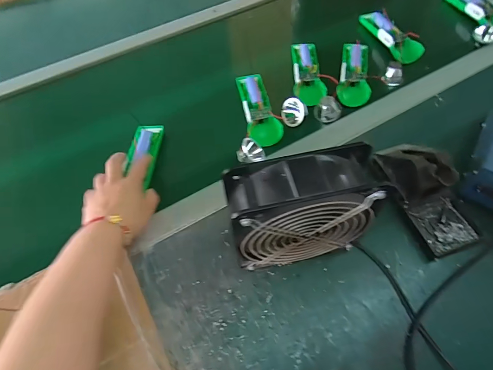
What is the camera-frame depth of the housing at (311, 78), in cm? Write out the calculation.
Edges: (307, 43), (311, 106)
Physical size across the line of sight ≈ 11.3 cm
Apparent size = √((311 - 307)² + (106 - 43)²) = 63 px
Focal length ≈ 310 px
Depth = focal length × physical size / apparent size = 310 × 11.3 / 63 = 55.6 cm
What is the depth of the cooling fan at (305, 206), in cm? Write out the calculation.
Edges: (230, 219), (387, 189)
Physical size across the line of sight ≈ 17.3 cm
Apparent size = √((387 - 230)² + (219 - 189)²) = 160 px
Depth = focal length × physical size / apparent size = 310 × 17.3 / 160 = 33.5 cm
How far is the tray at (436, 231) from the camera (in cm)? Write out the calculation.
Edges: (429, 197), (456, 252)
Physical size across the line of sight ≈ 8.0 cm
Apparent size = √((456 - 429)² + (252 - 197)²) = 61 px
Depth = focal length × physical size / apparent size = 310 × 8.0 / 61 = 40.7 cm
